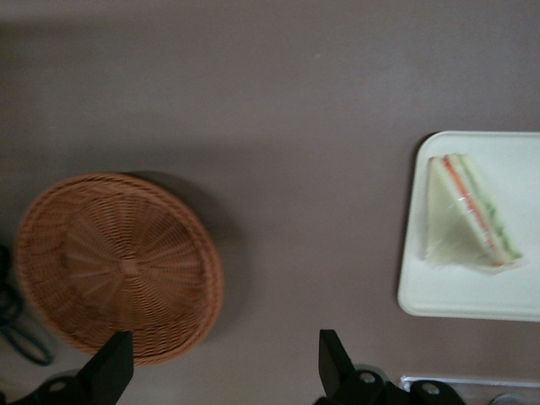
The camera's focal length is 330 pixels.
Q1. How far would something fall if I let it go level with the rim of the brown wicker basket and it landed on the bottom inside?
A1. around 4.7 centimetres

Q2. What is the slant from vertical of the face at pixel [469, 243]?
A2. around 64°

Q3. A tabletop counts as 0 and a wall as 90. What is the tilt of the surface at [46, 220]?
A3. around 59°

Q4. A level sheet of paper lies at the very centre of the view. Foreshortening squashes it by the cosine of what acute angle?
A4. around 15°

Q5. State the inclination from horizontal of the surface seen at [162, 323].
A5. around 22°

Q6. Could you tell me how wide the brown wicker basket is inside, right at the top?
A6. around 26.9 centimetres

